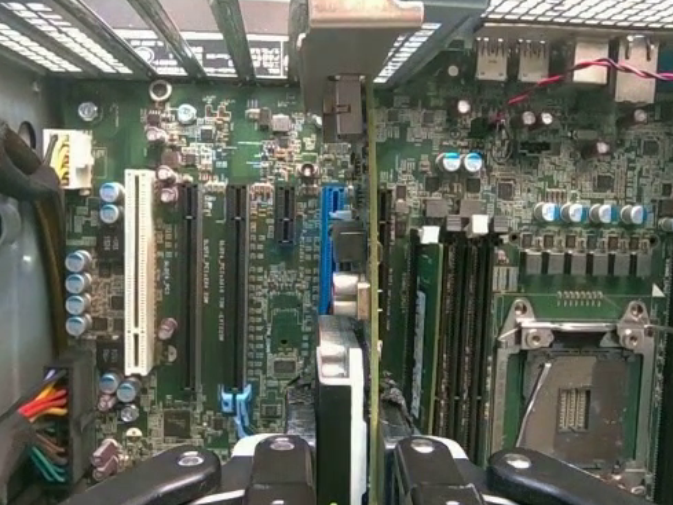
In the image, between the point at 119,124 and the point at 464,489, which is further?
the point at 119,124

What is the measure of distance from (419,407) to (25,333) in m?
0.163

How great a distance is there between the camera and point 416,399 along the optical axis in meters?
0.233

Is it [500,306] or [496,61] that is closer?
[496,61]

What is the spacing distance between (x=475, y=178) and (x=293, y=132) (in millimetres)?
83

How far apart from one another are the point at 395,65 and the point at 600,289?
0.145 m

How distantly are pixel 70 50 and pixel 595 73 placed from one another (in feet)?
0.641

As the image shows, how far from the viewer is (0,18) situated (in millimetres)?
142

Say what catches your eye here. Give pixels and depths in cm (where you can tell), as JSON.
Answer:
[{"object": "empty processor socket", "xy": [571, 395], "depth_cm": 25.7}, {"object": "green motherboard", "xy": [262, 299], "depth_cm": 24.0}, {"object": "gpu", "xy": [344, 374]}]

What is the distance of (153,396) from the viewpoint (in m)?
0.239

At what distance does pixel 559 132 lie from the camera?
0.244 metres

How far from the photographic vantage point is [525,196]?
0.807ft

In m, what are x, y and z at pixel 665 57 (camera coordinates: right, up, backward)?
(0.141, 0.084, -0.232)

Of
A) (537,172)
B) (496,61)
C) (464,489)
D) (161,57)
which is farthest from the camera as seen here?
(537,172)

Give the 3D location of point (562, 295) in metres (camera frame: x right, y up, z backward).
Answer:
(0.103, -0.019, -0.253)

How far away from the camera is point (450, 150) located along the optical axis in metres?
0.241

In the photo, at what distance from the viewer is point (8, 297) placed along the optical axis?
19.9cm

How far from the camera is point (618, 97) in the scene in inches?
8.47
